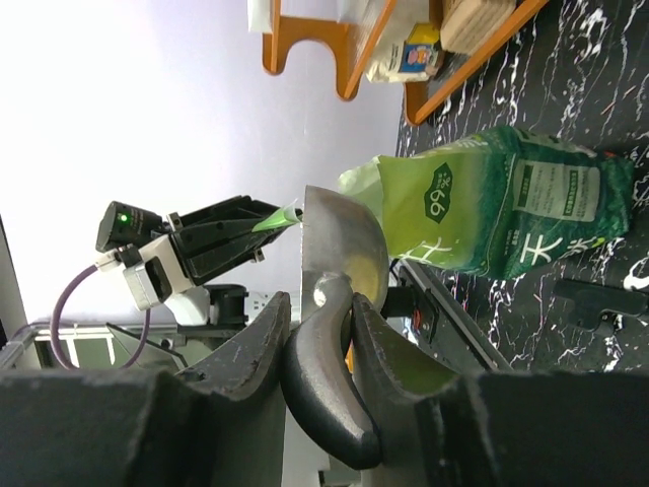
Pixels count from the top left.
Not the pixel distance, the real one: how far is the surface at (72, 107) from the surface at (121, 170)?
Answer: 15.9 centimetres
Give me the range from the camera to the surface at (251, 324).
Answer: 10.5 centimetres
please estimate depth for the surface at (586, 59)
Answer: 37.8 centimetres
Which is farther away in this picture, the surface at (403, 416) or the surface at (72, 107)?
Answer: The surface at (72, 107)
